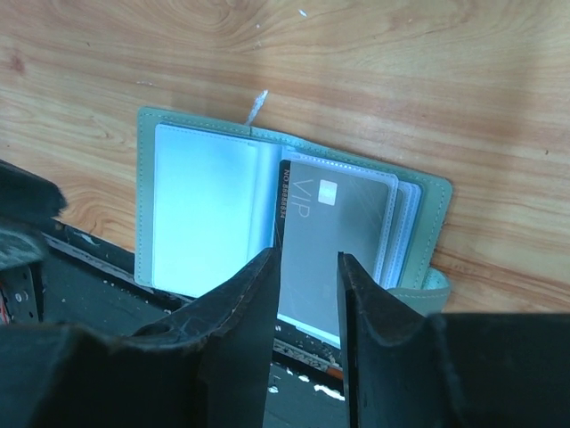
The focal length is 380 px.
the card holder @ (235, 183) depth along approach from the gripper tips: 2 inches
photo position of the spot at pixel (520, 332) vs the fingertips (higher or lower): lower
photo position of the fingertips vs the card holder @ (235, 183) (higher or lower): lower
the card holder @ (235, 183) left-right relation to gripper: left
